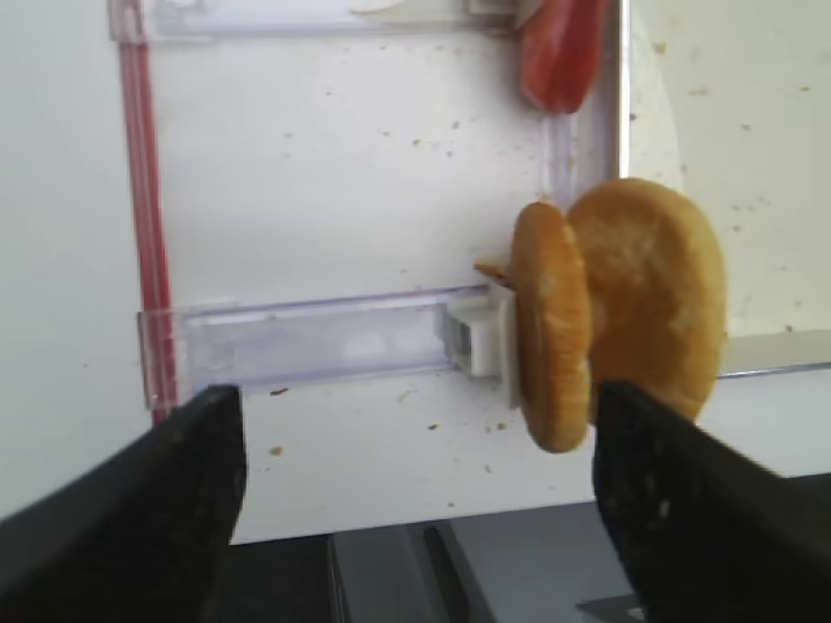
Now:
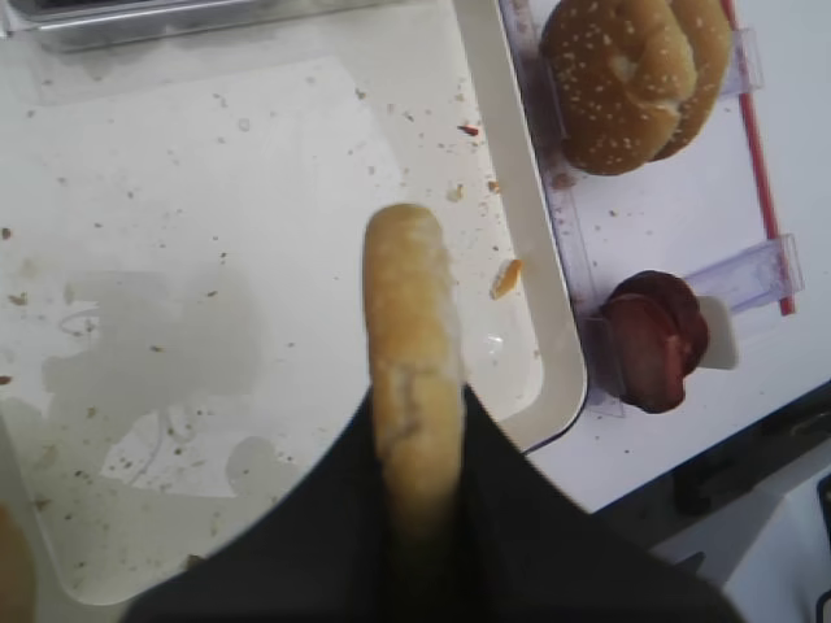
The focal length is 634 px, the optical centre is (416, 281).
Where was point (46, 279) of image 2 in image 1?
[677, 37]
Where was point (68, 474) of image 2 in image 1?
hidden
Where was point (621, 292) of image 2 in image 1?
out of view
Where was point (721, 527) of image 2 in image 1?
out of view
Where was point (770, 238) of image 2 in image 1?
out of view
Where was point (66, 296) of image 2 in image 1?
[688, 57]
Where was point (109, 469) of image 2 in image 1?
hidden
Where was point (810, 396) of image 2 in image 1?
out of view
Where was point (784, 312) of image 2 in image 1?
out of view
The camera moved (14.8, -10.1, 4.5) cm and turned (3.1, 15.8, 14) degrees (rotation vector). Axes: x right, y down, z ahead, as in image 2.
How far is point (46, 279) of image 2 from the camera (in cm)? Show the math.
Same point in image 1: (677, 37)
Lens distortion: small
With the camera's turn undone = (677, 37) rotated by (-3.1, -15.8, -14) degrees = (431, 57)
Parallax in x = 431 - 46 = 385 px
Pixels from centre = 431 - 416 = 15 px
Depth = (focal length · move right - pixels from centre · move ahead) / parallax = (634 · 14.8 - 15 · 4.5) / 385 = (9383.2 - 67.5) / 385 = 9315.7 / 385 = 24.2 cm
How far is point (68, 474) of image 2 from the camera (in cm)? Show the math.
Same point in image 1: hidden, so can't triangulate
Depth by eye ≈ 24.8 cm
